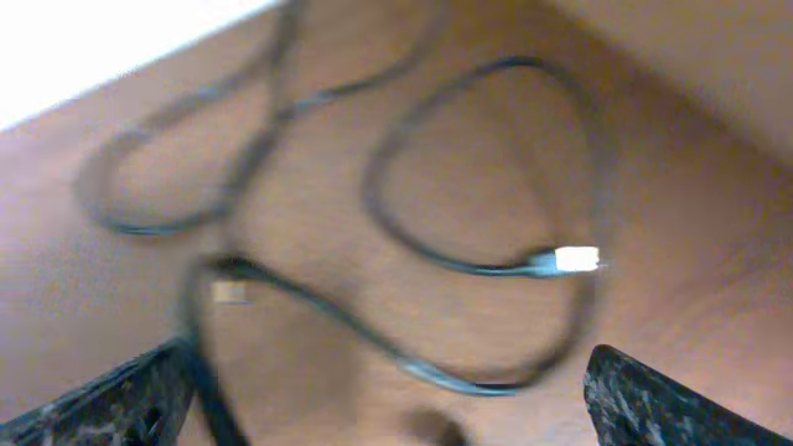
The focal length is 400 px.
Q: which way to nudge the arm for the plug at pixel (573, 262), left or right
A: right
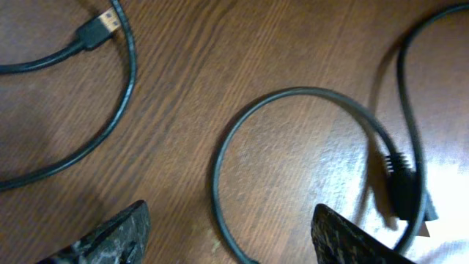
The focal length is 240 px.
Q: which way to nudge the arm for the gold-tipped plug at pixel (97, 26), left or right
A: left
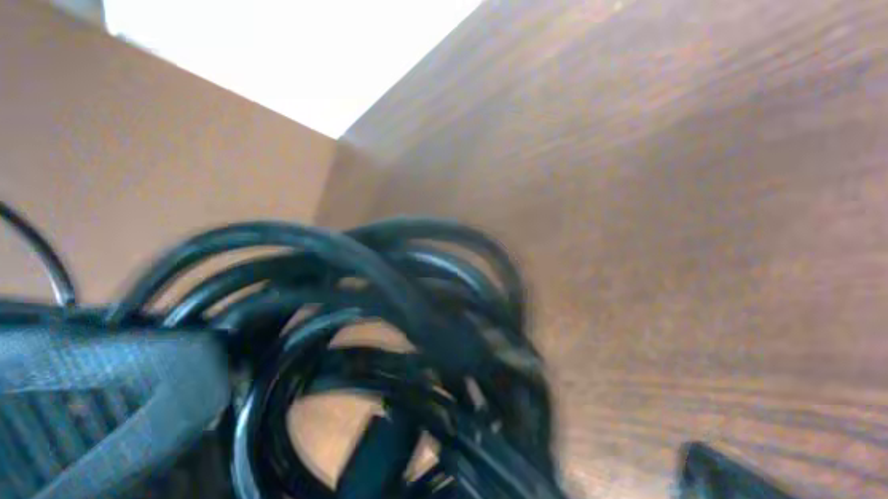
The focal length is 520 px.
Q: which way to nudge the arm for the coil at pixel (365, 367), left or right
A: left
